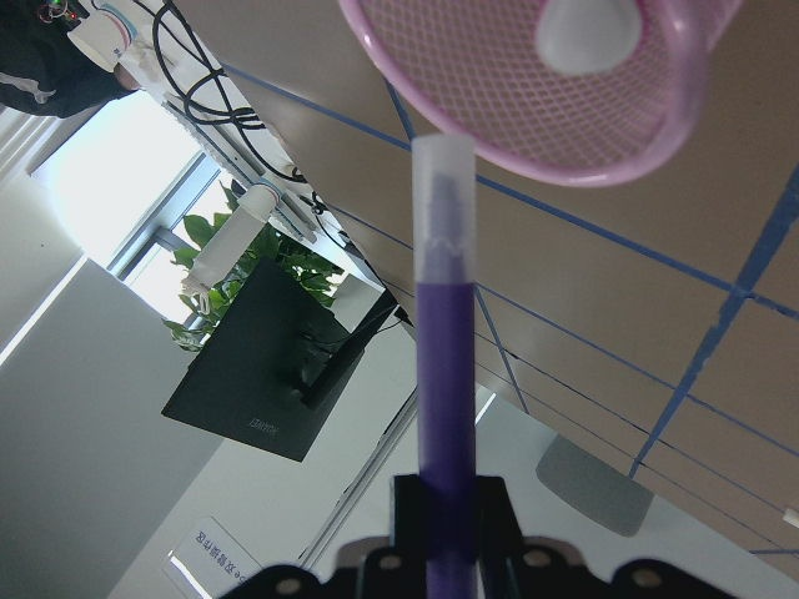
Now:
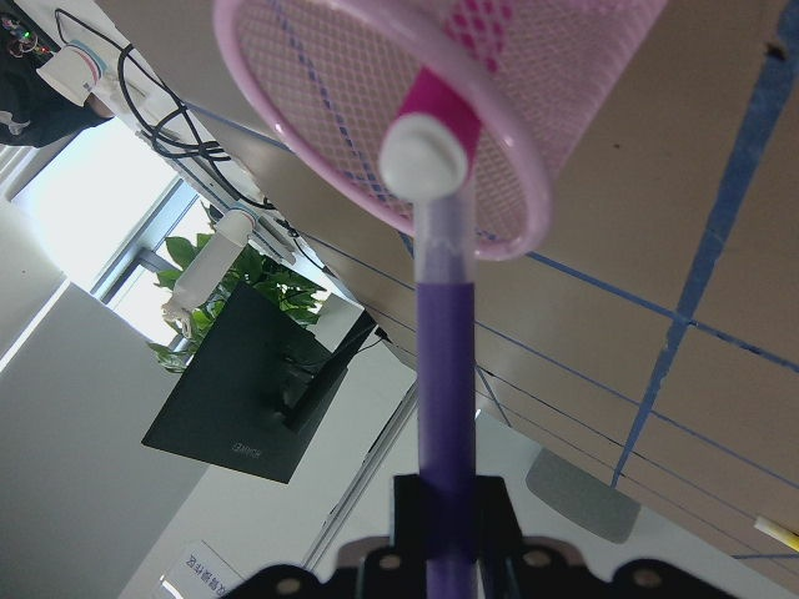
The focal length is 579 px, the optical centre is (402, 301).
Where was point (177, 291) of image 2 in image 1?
[197, 267]
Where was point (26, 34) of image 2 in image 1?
[56, 0]
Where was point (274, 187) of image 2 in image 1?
[306, 156]
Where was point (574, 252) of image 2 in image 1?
[630, 219]
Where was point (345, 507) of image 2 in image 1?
[358, 487]
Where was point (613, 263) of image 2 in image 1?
[672, 231]
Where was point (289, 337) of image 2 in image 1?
[308, 316]
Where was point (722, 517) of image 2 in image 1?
[746, 509]
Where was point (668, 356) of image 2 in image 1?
[717, 334]
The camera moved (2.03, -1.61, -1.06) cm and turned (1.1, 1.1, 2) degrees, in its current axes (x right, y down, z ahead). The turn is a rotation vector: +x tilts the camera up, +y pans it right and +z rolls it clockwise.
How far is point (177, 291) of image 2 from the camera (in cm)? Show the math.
Same point in image 1: (197, 267)
Lens distortion: small
Without the rotation = (197, 267) rotated by (-1.1, -1.1, -2) degrees = (184, 285)
Disparity in x = 184 - 177 = 7 px, too small to triangulate
Depth ≈ 148.6 cm
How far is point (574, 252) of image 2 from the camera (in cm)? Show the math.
Same point in image 1: (630, 219)
Lens distortion: small
Without the rotation = (630, 219) rotated by (-1.1, -1.1, -2) degrees = (614, 223)
Disparity in x = 614 - 574 = 40 px
Pixels from centre = 614 - 402 = 212 px
Depth = (focal length * move right - pixels from centre * move ahead) / disparity = (579 * 2.03 - 212 * (-1.06)) / 40 = (1175.37 - (-224.72)) / 40 = 1400.09 / 40 = 35.0 cm
